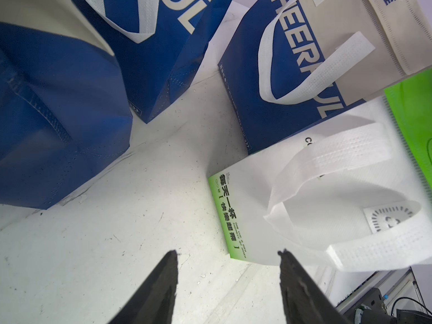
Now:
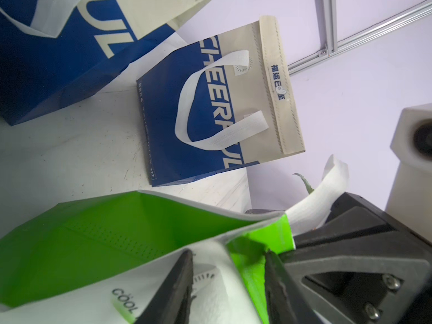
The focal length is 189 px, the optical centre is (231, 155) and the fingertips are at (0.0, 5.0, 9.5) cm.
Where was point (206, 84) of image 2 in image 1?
[283, 33]
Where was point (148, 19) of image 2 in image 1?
out of view
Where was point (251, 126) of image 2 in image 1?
[348, 56]
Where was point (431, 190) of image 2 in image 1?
out of view
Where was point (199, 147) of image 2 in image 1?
[286, 103]
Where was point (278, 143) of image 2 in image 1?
[394, 63]
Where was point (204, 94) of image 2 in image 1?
[283, 45]
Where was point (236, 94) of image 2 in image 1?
[320, 27]
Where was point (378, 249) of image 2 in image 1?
out of view
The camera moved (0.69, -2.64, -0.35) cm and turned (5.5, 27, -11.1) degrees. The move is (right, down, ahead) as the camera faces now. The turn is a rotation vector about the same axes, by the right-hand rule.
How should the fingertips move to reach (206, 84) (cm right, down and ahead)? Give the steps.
In image 1: (283, 33)
Lens distortion: small, but non-square pixels can throw off triangulation
Depth by eye ~ 28.9 cm
Right of the camera ~ -3.8 cm
Down from the camera ~ -10.2 cm
Offset = (right, down, depth) - fingertips = (-3.8, -10.2, 28.9) - (0.0, 5.0, 9.5) = (-3.8, -15.2, 19.4) cm
If I closed now, would that point be between the fingertips? no
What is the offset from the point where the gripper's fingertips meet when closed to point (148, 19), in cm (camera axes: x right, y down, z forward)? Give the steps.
In image 1: out of view, so can't triangulate
Depth by eye ~ 14.5 cm
Right of the camera ~ -6.4 cm
Down from the camera ~ -9.8 cm
Offset = (right, down, depth) - fingertips = (-6.4, -9.8, 14.5) - (0.0, 5.0, 9.5) = (-6.4, -14.8, 5.0) cm
If I closed now, would that point be between the fingertips? no
